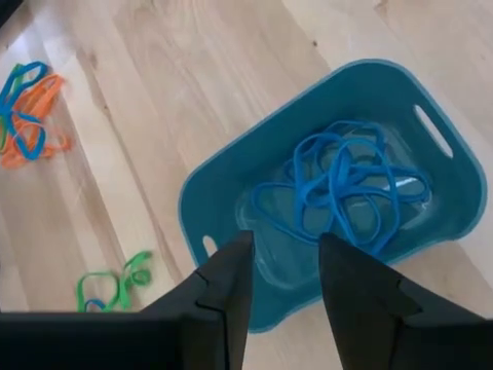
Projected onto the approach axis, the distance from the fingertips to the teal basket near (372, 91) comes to 10.2 cm.
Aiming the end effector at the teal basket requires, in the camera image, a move up.
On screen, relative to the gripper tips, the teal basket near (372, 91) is higher.
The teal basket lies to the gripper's right.
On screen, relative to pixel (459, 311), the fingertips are higher.
